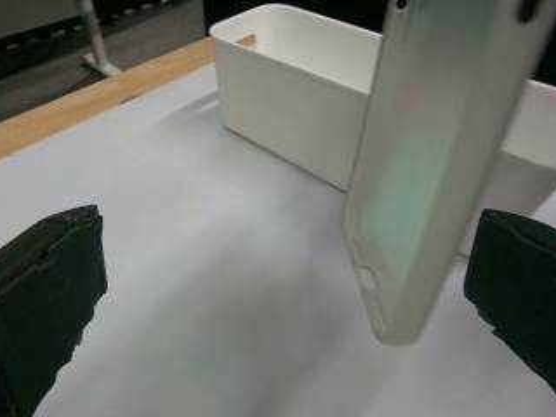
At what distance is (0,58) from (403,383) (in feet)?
7.359

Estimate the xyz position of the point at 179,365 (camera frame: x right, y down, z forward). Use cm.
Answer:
(-5.7, 9.1, 21.5)

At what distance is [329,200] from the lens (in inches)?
12.46

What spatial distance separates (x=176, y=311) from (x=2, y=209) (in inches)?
6.93

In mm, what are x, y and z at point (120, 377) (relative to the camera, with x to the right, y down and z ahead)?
(-89, 96, 207)

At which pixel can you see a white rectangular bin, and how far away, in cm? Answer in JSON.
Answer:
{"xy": [291, 96], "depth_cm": 29.3}

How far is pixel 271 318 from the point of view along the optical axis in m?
0.240

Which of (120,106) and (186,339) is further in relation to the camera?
(120,106)

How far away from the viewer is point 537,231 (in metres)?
0.081

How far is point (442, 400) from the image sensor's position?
21.5 cm

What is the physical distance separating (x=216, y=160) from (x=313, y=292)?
0.155m

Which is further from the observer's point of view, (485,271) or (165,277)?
(165,277)

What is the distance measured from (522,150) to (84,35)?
2.247 meters

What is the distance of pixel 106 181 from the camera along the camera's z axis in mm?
316

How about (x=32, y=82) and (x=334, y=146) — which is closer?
(x=334, y=146)

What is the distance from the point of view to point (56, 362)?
2.70 inches

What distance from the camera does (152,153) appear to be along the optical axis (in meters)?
0.345

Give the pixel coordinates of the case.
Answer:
(419,183)

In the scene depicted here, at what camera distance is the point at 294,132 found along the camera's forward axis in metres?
0.314
